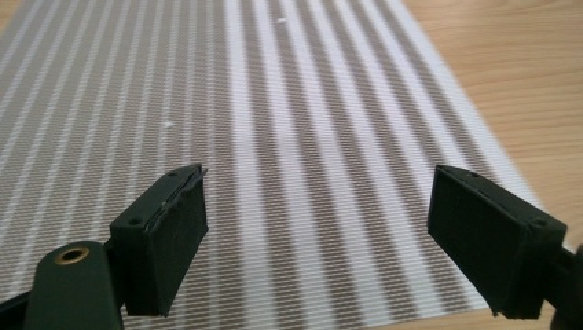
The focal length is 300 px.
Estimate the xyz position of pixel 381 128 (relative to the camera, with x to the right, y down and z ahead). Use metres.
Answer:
(0.052, -0.021, 0.173)

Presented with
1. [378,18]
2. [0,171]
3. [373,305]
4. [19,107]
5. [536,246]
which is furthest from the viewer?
[378,18]

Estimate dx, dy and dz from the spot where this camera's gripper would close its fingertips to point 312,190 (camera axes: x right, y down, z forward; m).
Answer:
(0.001, 0.005, 0.035)

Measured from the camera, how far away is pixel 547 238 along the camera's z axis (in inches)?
2.37

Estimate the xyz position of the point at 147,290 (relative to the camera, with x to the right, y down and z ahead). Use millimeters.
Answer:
(-32, 28, 65)

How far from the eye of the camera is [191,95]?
0.179m

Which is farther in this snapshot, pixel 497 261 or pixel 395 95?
pixel 395 95

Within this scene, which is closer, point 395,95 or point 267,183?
point 267,183

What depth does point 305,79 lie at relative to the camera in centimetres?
19.3

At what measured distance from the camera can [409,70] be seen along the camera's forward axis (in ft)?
0.669

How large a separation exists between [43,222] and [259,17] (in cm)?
19.1

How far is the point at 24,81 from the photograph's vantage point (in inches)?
7.01

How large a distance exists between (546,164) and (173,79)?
0.224 m

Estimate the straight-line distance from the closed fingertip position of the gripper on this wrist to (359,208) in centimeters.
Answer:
4.0

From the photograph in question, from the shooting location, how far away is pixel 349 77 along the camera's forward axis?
196 millimetres

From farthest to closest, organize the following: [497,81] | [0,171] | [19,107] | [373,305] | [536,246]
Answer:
[497,81] → [19,107] → [0,171] → [373,305] → [536,246]

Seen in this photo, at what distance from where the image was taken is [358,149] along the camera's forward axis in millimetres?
163

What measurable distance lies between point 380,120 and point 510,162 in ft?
0.246

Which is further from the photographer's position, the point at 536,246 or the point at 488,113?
the point at 488,113

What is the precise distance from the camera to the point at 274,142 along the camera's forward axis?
6.41 inches

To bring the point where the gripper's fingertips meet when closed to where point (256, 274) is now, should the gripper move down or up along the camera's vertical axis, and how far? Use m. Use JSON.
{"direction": "down", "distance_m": 0.038}

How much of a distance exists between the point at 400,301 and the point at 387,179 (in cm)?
5.8

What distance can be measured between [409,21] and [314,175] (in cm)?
17.0

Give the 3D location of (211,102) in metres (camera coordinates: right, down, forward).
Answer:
(-0.048, -0.037, 0.177)

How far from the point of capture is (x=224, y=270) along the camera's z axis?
0.124 m

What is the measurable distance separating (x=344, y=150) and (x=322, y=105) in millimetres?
35

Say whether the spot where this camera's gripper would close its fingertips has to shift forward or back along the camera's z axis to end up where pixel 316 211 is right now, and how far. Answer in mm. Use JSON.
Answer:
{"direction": "forward", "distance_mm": 28}
